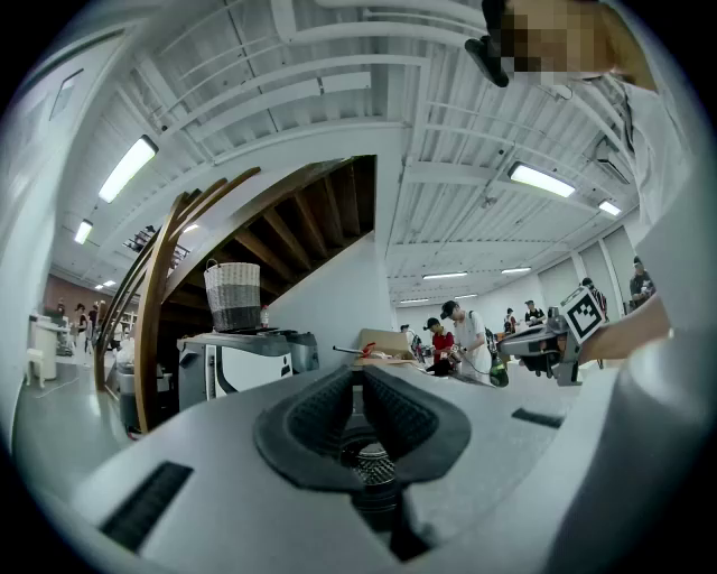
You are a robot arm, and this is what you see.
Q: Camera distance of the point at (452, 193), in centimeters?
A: 193.9 cm.
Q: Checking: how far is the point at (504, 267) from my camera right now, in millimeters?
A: 4415 mm.
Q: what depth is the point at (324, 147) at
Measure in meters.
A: 1.051 m.
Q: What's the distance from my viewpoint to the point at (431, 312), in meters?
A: 5.518 m.
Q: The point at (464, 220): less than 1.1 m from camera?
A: No.
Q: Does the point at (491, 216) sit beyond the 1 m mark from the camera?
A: Yes.
